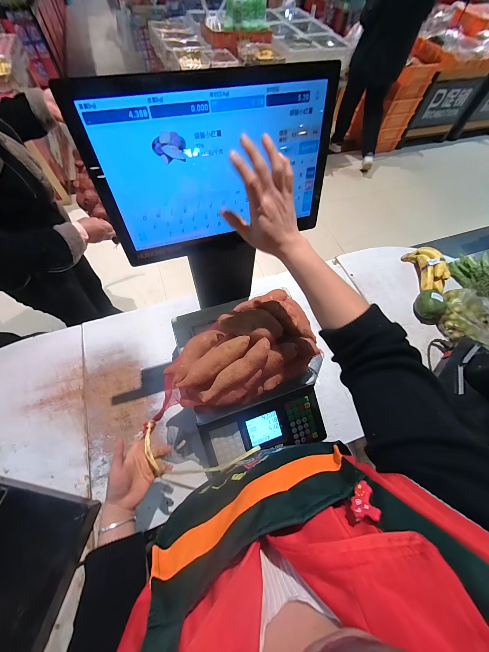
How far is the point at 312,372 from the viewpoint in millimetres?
595

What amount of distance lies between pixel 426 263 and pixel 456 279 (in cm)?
16.8

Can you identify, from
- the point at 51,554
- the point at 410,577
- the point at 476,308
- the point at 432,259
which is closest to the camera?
the point at 410,577

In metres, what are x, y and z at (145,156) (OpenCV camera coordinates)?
(-0.140, -0.241, 0.332)

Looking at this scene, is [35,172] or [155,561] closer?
[155,561]

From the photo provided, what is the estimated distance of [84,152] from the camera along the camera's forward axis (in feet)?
1.013

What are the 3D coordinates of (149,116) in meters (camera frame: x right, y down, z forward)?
(-0.124, -0.273, 0.305)

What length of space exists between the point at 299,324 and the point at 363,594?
15.36 inches

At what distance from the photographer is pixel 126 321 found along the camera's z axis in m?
0.790

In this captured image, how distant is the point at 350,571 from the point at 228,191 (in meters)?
0.483

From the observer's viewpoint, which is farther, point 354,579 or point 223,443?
point 223,443

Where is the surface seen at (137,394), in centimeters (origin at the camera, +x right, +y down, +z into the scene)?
(-32.5, 20.9, 70.8)

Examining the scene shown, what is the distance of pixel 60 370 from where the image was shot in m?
0.724

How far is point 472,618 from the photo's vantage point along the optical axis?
0.136 metres

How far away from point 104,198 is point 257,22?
255.2 cm

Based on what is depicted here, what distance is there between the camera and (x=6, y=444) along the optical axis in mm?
631

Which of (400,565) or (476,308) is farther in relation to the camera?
(476,308)

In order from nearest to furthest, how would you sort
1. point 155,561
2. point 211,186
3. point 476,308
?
point 155,561 → point 211,186 → point 476,308

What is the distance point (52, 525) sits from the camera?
511mm

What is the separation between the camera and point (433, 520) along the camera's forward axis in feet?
0.594

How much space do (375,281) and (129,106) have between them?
92.5 cm

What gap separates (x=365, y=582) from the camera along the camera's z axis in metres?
0.168

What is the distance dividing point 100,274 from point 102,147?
170.0 cm
